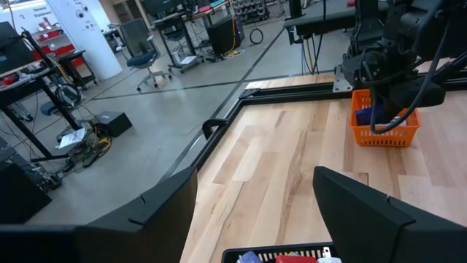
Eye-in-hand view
Hey, is the orange bin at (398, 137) within 70 cm of your fingertips right now? Reply YES or NO.
YES
